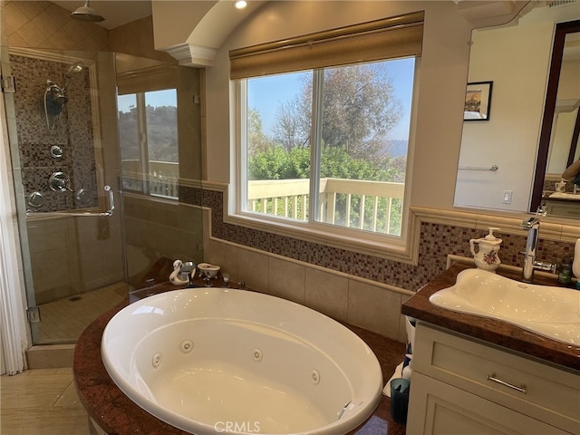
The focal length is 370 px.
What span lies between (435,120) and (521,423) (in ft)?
4.24

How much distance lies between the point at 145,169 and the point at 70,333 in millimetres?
1375

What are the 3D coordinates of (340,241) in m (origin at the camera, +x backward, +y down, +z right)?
(-2.21, 0.14, 0.30)

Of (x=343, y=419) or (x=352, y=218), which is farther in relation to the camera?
(x=352, y=218)

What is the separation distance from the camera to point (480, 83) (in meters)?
1.65

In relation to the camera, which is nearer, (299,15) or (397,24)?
(397,24)

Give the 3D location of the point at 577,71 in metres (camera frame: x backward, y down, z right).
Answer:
(-1.43, -0.57, 1.13)

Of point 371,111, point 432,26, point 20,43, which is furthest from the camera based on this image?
point 20,43

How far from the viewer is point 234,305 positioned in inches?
97.8

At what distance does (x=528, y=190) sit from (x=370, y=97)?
99cm

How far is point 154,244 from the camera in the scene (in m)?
3.02

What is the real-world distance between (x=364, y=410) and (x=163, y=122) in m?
2.51

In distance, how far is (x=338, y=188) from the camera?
2363 mm

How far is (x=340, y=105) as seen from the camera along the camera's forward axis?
89.3 inches

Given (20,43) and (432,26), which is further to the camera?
(20,43)

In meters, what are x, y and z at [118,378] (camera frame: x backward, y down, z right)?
(-1.58, 0.70, -0.74)

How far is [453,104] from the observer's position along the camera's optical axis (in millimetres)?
1728

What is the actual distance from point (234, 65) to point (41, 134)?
1624mm

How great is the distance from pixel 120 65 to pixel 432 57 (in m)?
2.26

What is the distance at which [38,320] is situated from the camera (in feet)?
8.76

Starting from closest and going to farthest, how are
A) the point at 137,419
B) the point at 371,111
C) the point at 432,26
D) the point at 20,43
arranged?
the point at 137,419
the point at 432,26
the point at 371,111
the point at 20,43

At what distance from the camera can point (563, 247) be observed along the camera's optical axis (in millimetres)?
1529

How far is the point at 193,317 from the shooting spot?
246 centimetres
